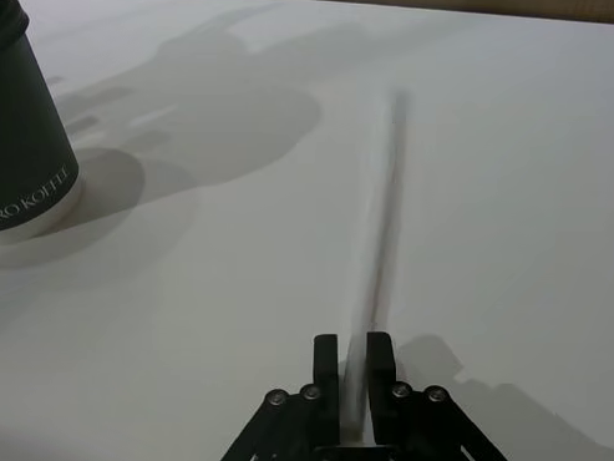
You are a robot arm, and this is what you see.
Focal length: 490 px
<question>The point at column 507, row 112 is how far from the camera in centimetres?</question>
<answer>27.5 centimetres</answer>
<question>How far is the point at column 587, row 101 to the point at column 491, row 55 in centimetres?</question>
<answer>7.4 centimetres</answer>
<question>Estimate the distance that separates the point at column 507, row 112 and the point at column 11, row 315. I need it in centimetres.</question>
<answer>27.0 centimetres</answer>
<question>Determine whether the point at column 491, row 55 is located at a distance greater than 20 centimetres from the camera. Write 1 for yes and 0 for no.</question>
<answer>1</answer>
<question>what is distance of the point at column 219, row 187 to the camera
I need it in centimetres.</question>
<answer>25.7 centimetres</answer>
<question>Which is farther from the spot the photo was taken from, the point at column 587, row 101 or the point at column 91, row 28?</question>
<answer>the point at column 91, row 28</answer>
